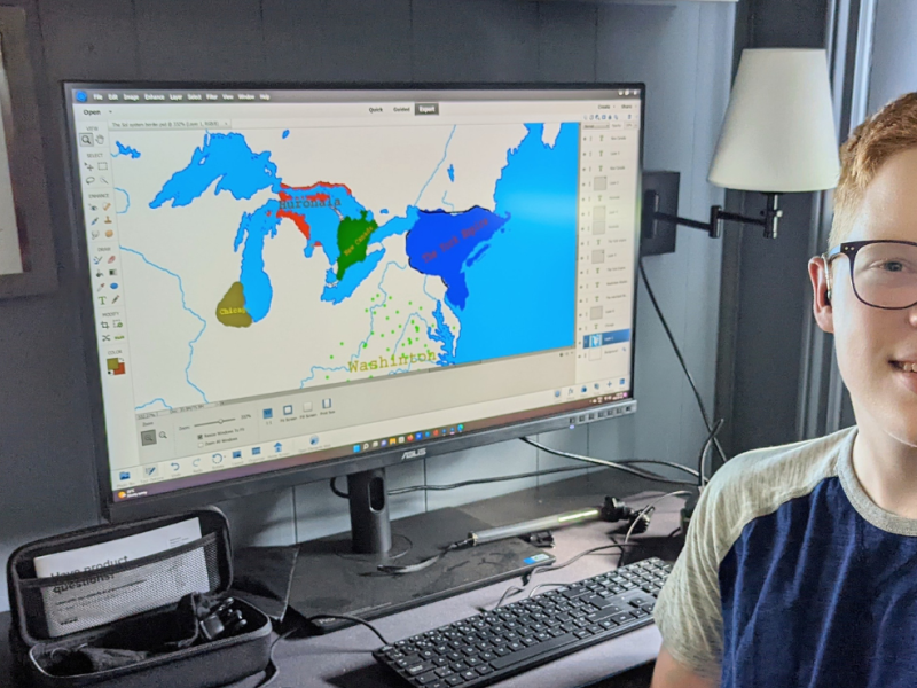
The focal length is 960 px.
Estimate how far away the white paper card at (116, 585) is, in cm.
104.7
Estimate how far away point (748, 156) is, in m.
1.355
